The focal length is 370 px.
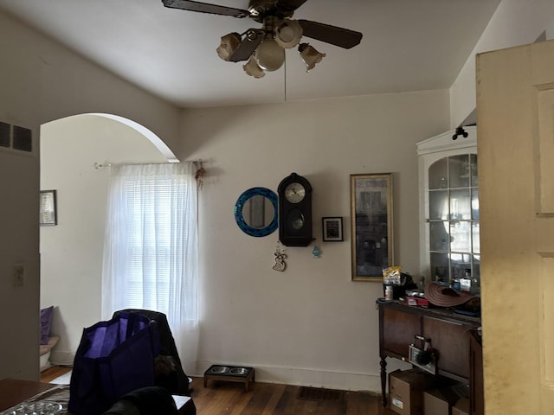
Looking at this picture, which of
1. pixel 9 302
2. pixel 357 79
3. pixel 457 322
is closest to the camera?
pixel 9 302

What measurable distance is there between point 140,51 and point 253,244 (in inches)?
69.5

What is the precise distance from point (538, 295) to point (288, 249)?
225cm

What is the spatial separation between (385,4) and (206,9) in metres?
0.89

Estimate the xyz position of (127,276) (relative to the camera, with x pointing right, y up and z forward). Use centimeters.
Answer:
(-138, -64, 346)

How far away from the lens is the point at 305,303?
3.18 meters

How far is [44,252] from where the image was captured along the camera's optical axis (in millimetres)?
3713

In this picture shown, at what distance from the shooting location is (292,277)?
3211 mm

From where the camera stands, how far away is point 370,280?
3035 millimetres

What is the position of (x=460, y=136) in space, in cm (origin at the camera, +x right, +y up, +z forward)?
(127, 50, 260)

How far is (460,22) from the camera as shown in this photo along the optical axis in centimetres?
192

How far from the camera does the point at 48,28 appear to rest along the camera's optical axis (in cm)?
194

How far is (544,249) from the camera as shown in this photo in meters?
1.05

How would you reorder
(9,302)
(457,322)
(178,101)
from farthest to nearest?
(178,101) > (457,322) > (9,302)

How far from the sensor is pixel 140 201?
345 centimetres

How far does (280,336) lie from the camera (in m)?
3.22

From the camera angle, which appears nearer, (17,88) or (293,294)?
(17,88)

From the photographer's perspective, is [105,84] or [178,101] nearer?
[105,84]

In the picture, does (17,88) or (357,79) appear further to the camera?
(357,79)

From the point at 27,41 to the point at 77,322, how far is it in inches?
105

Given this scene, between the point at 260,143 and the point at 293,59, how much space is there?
1039mm

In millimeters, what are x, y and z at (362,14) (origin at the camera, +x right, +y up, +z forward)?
(424, 963, 1857)

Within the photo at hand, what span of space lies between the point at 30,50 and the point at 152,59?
0.65 m
